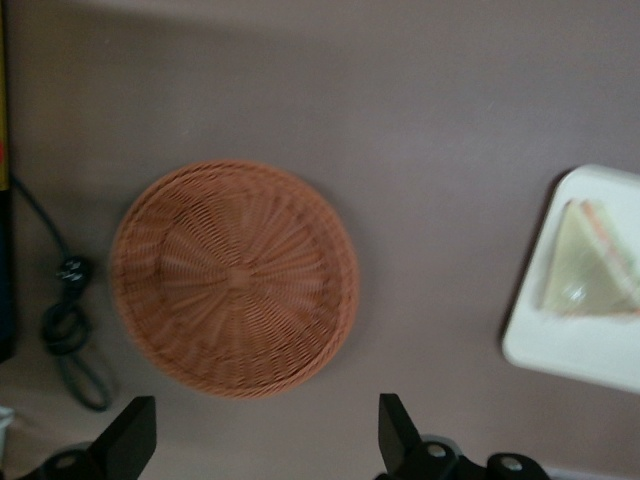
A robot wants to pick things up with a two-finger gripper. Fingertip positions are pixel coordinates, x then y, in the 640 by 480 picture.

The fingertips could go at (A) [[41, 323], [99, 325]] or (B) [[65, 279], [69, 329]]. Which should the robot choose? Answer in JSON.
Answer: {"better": "A", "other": "finger_hits_object"}

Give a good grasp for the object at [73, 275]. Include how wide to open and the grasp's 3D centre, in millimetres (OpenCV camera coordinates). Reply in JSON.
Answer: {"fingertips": [[41, 303], [93, 306]], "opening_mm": 71, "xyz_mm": [-342, 81, 517]}

